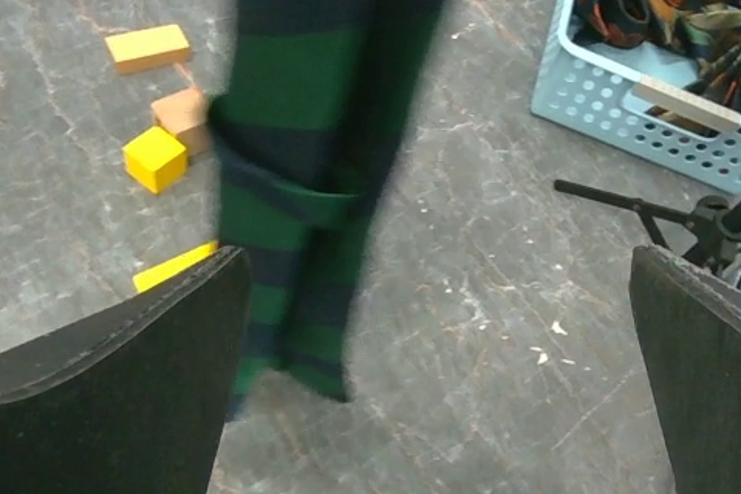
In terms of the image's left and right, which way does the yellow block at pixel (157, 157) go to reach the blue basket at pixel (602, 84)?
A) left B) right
B
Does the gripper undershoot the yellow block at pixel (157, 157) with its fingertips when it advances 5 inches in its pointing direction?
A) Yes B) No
A
